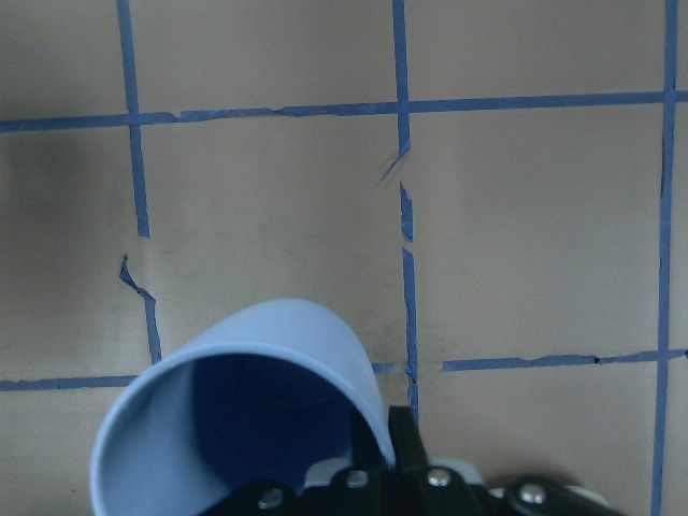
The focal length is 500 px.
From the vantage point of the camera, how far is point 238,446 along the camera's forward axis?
0.190 meters

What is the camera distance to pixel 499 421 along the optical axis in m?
0.471

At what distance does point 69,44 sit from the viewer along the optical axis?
422mm

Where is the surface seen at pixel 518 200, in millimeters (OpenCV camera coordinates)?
(150, -48, 443)

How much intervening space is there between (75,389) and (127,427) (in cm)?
38.7

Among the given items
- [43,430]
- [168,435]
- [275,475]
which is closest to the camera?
[168,435]

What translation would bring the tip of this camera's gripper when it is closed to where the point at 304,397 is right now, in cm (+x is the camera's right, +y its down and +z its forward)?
(-3.2, 0.5, 6.6)

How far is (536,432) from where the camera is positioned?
1.551ft

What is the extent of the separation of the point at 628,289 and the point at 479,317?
138 mm

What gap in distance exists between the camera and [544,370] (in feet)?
1.524

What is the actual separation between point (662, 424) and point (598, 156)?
26.4 cm

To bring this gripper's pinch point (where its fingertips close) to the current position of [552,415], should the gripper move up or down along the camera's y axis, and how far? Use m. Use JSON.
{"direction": "down", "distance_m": 0.093}

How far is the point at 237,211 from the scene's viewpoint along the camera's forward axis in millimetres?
442

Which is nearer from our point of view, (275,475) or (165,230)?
(275,475)

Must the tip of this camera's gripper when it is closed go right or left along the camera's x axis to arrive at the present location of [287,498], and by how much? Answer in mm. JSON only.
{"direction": "left", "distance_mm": 24}

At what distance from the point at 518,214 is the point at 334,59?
211 mm

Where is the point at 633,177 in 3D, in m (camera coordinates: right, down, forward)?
(0.252, -0.068, 0.442)

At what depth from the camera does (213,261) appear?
448mm

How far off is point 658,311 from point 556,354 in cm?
10.2

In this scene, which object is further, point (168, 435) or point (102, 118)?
point (102, 118)

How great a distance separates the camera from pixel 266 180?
1.439ft

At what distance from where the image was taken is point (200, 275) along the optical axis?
0.449 metres

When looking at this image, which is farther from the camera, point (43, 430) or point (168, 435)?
point (43, 430)

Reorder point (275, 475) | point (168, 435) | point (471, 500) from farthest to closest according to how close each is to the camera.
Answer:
1. point (275, 475)
2. point (168, 435)
3. point (471, 500)

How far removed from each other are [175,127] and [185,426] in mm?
326

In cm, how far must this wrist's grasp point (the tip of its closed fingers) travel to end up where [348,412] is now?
6.0

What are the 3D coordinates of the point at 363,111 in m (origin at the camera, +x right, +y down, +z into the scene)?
(0.012, -0.125, 0.432)
